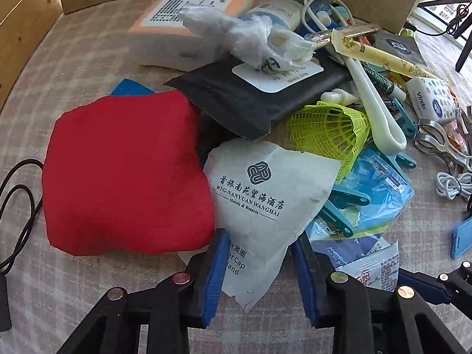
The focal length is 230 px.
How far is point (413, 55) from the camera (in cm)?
19.6
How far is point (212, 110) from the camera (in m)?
0.115
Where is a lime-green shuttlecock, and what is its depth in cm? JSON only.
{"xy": [332, 131], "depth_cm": 13.8}
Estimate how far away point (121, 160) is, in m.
0.099
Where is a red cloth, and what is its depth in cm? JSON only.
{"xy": [124, 182], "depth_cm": 9.7}
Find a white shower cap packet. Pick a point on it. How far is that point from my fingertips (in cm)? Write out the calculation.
Where the fingertips would meet: pixel (259, 234), depth ≈ 13.1 cm
White shower cap packet: pixel (269, 190), depth ≈ 10.9 cm
Ahead = object depth - fingertip depth = 10.9 - 13.1 = -2.2 cm
Right of the fingertips ≈ 0.5 cm
Down from the fingertips ≈ -2.8 cm
Straight-line distance = √(ahead² + right² + down²) = √((-2.2)² + 0.5² + (-2.8)²) = 3.6 cm
